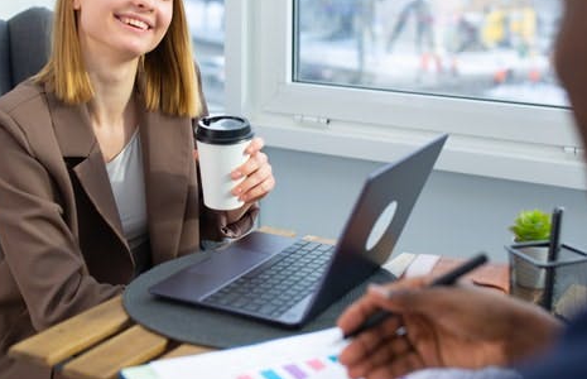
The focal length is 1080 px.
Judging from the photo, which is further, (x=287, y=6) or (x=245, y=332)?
(x=287, y=6)

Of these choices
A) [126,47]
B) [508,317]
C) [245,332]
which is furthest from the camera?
[126,47]

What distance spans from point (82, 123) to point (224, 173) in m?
0.30

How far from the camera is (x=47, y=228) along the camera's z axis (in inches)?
63.1

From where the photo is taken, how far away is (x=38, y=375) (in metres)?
1.63

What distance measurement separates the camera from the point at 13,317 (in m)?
1.77

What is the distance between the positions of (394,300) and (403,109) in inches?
54.4

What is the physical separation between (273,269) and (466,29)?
982mm

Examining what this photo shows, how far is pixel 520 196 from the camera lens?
87.1 inches

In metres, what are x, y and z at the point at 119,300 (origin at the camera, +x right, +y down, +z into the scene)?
(-0.23, 0.14, 1.41)

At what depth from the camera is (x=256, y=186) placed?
67.0 inches

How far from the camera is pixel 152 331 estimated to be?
4.26 ft

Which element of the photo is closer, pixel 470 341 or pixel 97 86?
pixel 470 341

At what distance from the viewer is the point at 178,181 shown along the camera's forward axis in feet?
6.22

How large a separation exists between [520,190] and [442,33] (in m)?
0.38

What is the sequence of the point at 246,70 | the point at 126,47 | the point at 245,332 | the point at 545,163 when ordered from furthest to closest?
the point at 246,70 > the point at 545,163 > the point at 126,47 > the point at 245,332

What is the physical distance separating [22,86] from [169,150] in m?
0.28

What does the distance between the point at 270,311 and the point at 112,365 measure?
0.74 feet

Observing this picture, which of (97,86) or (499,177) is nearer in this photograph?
(97,86)

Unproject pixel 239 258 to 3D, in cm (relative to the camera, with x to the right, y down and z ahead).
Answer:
(-8, 10, 157)

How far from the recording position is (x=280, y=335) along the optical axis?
50.4 inches

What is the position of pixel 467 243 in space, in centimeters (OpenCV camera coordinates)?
(36, 11, 229)

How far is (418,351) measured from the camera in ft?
3.55
